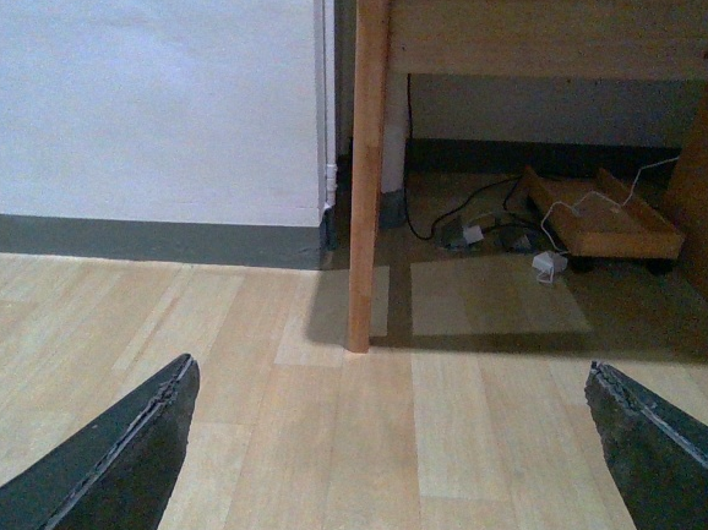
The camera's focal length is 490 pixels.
How far is the spot at pixel (x=195, y=23) from me, looking through this camera?
(A) 133 centimetres
(B) 85 centimetres
B
quick check: the spot at pixel (x=179, y=514) or the spot at pixel (x=523, y=430) closer to cam?
(A) the spot at pixel (x=179, y=514)
(B) the spot at pixel (x=523, y=430)
A
Between the spot at pixel (x=298, y=47) and the spot at pixel (x=319, y=474), what's closest to the camera?
(A) the spot at pixel (x=319, y=474)
(B) the spot at pixel (x=298, y=47)
A
quick check: the spot at pixel (x=572, y=305) or the spot at pixel (x=164, y=502) closer to cam?
(A) the spot at pixel (x=572, y=305)
(B) the spot at pixel (x=164, y=502)
B
Straight-line distance, the spot at pixel (x=319, y=474) to the spot at pixel (x=164, y=502)?
(A) 244 centimetres
(B) 63 centimetres
(C) 479 centimetres
(D) 124 centimetres
B
